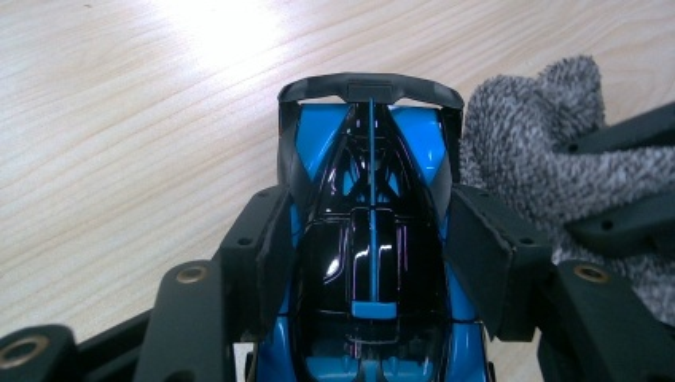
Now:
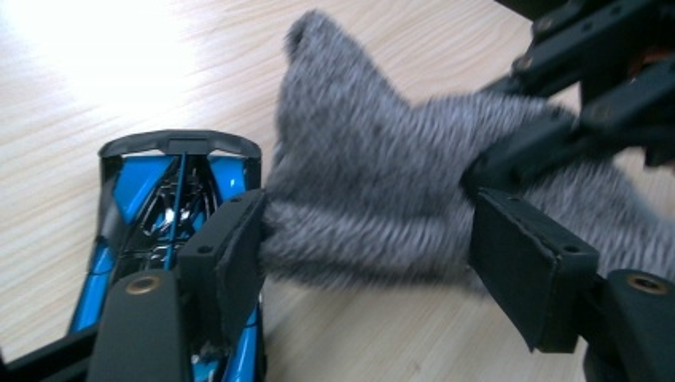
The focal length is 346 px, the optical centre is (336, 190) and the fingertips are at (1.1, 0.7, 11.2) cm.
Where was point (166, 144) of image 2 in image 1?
[346, 89]
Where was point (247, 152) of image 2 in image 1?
[444, 100]
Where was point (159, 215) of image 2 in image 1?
[346, 174]
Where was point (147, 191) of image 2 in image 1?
[329, 145]
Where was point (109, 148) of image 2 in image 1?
[287, 92]
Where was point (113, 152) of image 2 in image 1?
[292, 96]
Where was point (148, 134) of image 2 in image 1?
[326, 77]
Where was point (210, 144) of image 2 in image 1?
[397, 90]
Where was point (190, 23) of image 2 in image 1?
out of view
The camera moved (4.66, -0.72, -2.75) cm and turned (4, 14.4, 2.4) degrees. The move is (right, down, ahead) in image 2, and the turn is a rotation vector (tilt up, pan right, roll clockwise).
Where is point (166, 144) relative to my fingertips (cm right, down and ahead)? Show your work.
Match in image 1: (346, 89)
Lens distortion: small
Without the rotation = (346, 89) rotated by (-4, -14.4, -2.4) degrees = (255, 114)
Parallax in x = 255 - 166 = 89 px
Pixels from centre = 255 - 336 = -81 px
Depth = (focal length * move right - pixels from centre * move ahead) / parallax = (346 * 4.66 - (-81) * (-2.75)) / 89 = (1612.36 - 222.75) / 89 = 1389.61 / 89 = 15.6 cm
Right of the camera = (x - centre x) * depth / focal length = (166 - 336) * 15.6 / 346 = -7.7 cm
Down from the camera = (y - centre y) * depth / focal length = (144 - 190) * 15.6 / 346 = -2.1 cm
Offset = (right, down, depth) - fingertips = (-7.7, -2.1, 15.6) - (1.1, 0.7, 11.2) = (-8.8, -2.8, 4.4) cm
Between the fingers? no
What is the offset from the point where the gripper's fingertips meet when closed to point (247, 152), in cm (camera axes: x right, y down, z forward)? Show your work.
Match in image 1: (444, 100)
Lens distortion: small
Without the rotation = (444, 100) rotated by (-4, -14.4, -2.4) degrees = (350, 126)
Parallax in x = 350 - 247 = 103 px
Pixels from centre = 350 - 336 = 14 px
Depth = (focal length * move right - pixels from centre * move ahead) / parallax = (346 * 4.66 - 14 * (-2.75)) / 103 = (1612.36 - (-38.5)) / 103 = 1650.86 / 103 = 16.0 cm
Right of the camera = (x - centre x) * depth / focal length = (247 - 336) * 16.0 / 346 = -4.1 cm
Down from the camera = (y - centre y) * depth / focal length = (152 - 190) * 16.0 / 346 = -1.8 cm
Offset = (right, down, depth) - fingertips = (-4.1, -1.8, 16.0) - (1.1, 0.7, 11.2) = (-5.2, -2.5, 4.8) cm
Between the fingers? no
